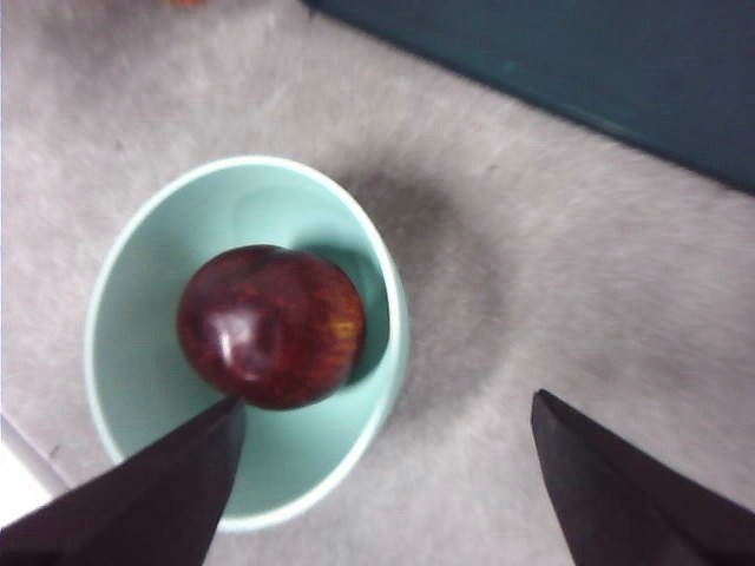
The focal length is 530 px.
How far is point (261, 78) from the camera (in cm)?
25.6
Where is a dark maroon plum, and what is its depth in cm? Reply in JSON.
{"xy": [271, 321], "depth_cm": 16.7}
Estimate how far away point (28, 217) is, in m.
0.296
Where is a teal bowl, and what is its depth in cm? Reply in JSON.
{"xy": [237, 201], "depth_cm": 20.6}
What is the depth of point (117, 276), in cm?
20.1
